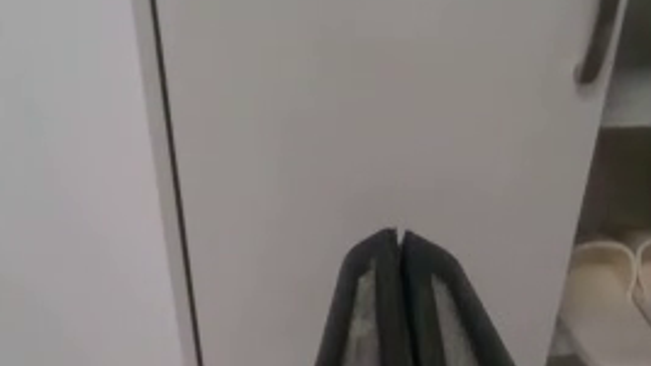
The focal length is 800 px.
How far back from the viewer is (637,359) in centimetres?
58.9

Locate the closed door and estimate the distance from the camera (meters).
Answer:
(362, 64), 0.417 meters

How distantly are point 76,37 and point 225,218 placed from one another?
0.305 meters

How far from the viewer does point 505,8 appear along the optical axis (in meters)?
0.412

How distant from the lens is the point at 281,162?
438mm

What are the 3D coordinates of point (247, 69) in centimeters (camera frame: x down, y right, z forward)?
(-5.5, -3.9, 41.1)

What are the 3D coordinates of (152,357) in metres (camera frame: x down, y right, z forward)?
(0.186, -0.185, 0.840)

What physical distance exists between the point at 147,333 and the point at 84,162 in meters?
0.201

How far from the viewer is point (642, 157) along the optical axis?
0.782 m

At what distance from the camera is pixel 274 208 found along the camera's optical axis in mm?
451

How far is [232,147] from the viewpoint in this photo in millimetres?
431

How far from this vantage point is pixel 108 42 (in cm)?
68.1

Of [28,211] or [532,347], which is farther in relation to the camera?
[28,211]

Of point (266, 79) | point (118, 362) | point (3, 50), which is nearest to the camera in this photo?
point (266, 79)

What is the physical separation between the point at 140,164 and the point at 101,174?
0.126 ft

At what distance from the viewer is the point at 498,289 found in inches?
19.55

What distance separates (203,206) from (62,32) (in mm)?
305

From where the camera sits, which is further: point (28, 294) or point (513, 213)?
point (28, 294)
